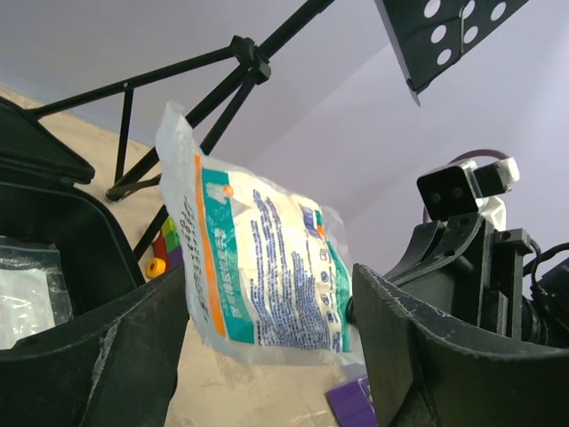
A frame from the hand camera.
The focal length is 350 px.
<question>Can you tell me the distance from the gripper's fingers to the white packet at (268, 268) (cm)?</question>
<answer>0.7 cm</answer>
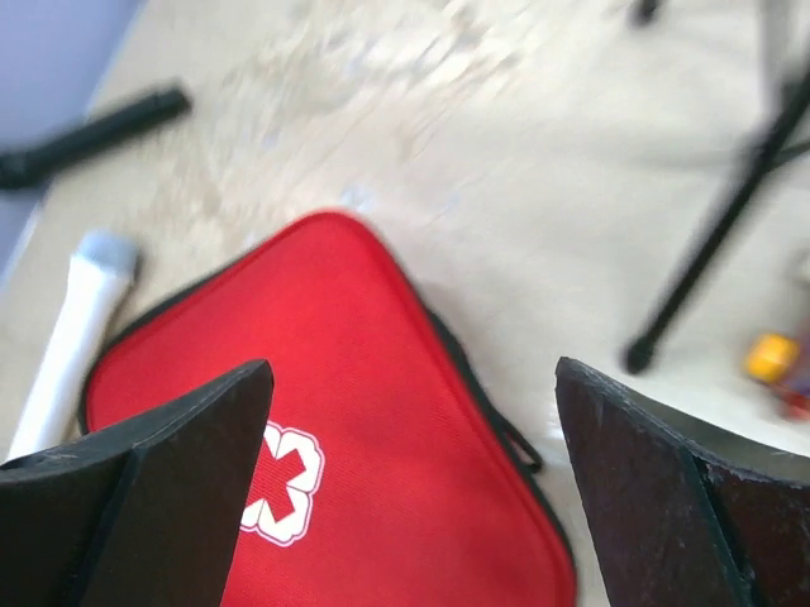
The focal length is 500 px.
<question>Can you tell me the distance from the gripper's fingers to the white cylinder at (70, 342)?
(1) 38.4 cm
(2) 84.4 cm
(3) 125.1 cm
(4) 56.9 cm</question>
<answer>1</answer>
